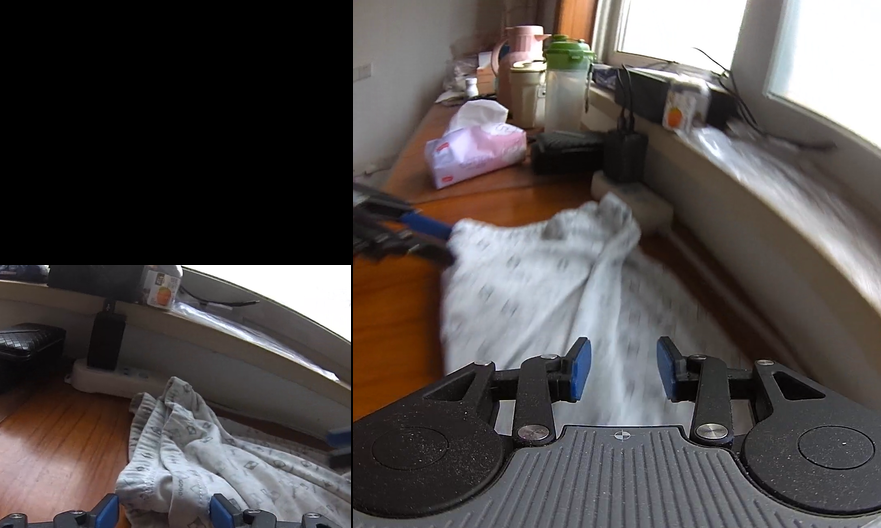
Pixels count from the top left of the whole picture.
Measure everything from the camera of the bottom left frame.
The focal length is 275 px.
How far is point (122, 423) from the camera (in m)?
0.272
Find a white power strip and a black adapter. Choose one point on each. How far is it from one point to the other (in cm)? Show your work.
White power strip: at (116, 375), depth ≈ 30.5 cm
Black adapter: at (107, 339), depth ≈ 29.0 cm
Gap in the image plane ≈ 4.1 cm
Depth gap = 30.5 - 29.0 = 1.5 cm
Distance = √(gap in the image plane² + depth gap²) = √(4.1² + 1.5²) = 4.4 cm
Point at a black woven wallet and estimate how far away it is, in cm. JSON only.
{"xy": [21, 341], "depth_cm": 24.2}
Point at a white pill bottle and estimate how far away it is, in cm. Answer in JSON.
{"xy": [165, 275], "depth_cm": 28.8}
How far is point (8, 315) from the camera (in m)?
0.311
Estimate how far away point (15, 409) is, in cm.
23.4
